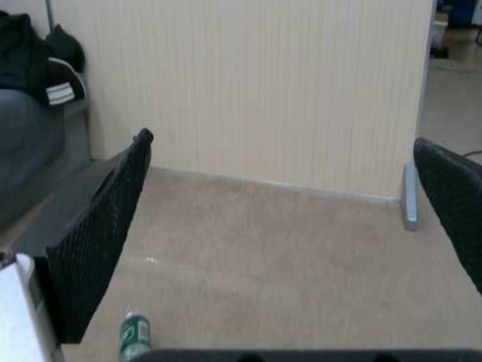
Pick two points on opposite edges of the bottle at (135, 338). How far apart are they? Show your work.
Actual size ~ 5.6 cm
Opposite edges: (119, 338), (150, 338)
Size in pixels = 150 - 119 = 31 px
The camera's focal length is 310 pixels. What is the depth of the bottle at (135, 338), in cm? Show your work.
Depth = focal length * actual size / size in pixels = 310 * 5.6 / 31 = 56.0 cm
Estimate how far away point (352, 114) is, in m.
1.013
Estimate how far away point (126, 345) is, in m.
0.559
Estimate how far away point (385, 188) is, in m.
1.048
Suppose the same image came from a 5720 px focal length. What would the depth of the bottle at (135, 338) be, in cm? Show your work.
Depth = focal length * actual size / size in pixels = 5720 * 5.6 / 31 = 1033.3 cm
